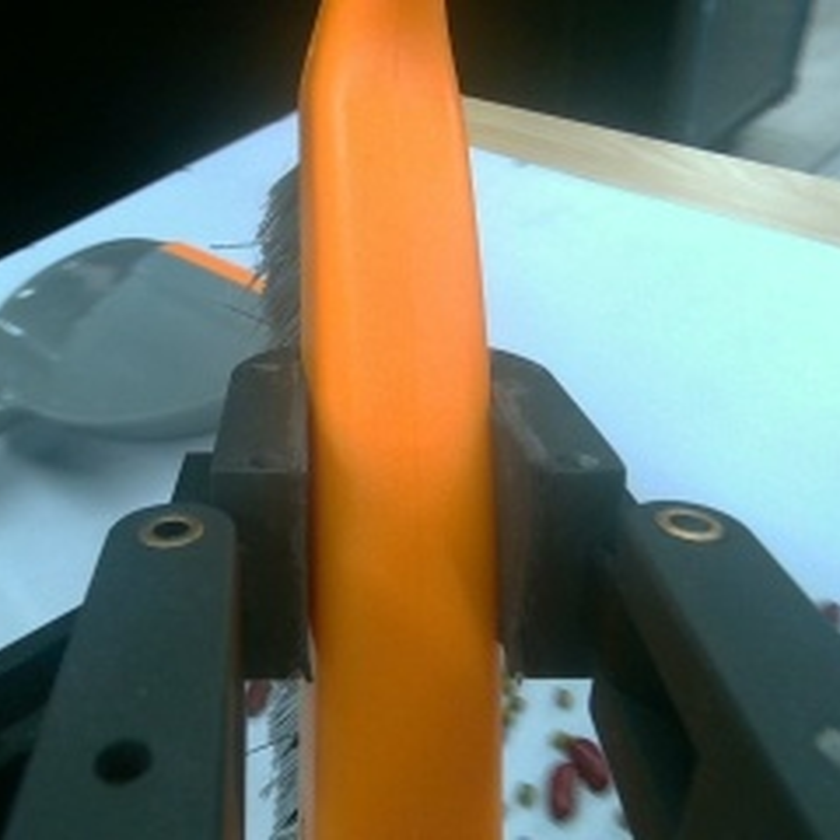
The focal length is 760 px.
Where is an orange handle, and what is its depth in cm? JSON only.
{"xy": [404, 691], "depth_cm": 8.3}
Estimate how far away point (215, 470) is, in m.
0.08
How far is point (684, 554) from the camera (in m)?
0.07
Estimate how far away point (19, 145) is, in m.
1.00
